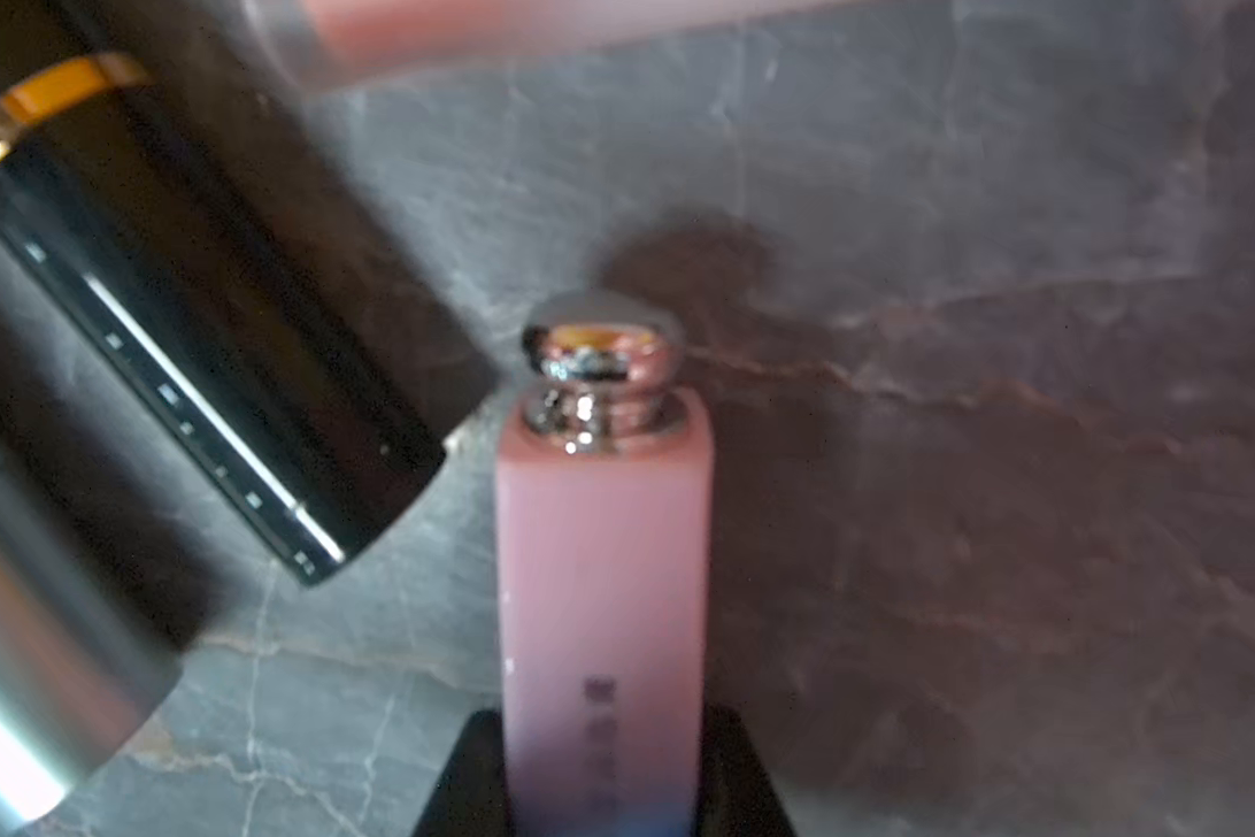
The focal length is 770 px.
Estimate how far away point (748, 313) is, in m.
0.085
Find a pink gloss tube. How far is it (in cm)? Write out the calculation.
Location: (608, 440)
Edges: (503, 657), (702, 657)
Span in the image = 702 − 503 = 199 px
Physical span ≈ 1.9 cm
Distance from the camera = focal length × physical span ÷ span in the image = 770 × 1.9 ÷ 199 = 7.4 cm
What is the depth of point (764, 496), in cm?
9.1
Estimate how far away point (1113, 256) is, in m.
0.080
